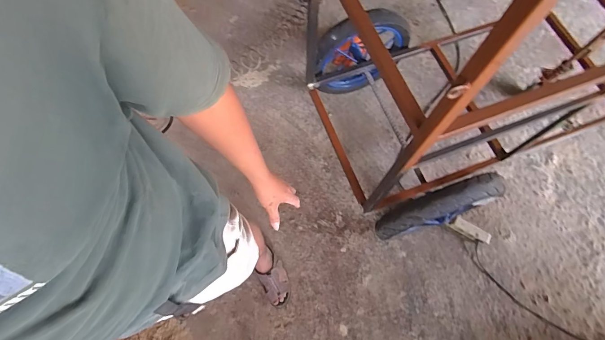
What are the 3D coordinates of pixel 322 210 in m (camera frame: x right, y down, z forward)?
(0.092, 0.183, 1.505)

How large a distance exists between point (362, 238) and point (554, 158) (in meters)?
1.039

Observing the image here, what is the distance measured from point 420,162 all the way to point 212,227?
0.561 metres

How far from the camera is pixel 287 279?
4.460ft

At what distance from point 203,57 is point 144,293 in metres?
0.261

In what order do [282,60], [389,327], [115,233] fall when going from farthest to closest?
[282,60]
[389,327]
[115,233]

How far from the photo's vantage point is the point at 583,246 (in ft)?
4.892

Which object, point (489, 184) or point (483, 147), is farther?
point (483, 147)

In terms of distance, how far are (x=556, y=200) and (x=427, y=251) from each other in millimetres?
677

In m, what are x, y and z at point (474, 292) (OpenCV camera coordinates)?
(0.720, 0.513, 1.405)

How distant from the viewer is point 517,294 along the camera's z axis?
4.636 feet

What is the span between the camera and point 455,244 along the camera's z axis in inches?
57.98

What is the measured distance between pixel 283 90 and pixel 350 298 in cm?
103.9

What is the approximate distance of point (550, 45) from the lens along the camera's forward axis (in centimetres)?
184.8

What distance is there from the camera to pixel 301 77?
1.756m

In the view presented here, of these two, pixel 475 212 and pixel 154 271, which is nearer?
pixel 154 271

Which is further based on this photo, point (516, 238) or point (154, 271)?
point (516, 238)

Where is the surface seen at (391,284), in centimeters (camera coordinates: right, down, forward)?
(37.7, 48.3, 141.6)

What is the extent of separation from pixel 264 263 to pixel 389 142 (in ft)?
2.707

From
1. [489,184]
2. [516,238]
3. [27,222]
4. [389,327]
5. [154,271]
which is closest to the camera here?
[27,222]

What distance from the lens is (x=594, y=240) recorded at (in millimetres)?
1503

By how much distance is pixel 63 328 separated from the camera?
27.9cm

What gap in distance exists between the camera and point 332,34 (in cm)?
129.8
